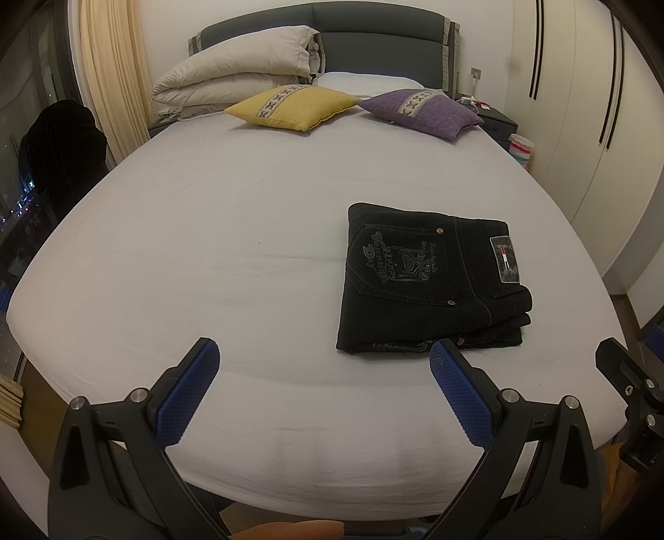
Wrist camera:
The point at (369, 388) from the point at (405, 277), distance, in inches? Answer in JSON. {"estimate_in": 5.3}
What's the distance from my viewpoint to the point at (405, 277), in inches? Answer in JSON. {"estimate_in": 11.8}
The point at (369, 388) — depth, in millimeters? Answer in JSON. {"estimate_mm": 249}
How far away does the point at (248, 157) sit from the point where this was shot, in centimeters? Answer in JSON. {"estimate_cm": 63.9}
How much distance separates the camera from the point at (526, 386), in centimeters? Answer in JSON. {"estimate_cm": 22.4}
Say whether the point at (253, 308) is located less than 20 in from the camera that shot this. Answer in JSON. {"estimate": true}
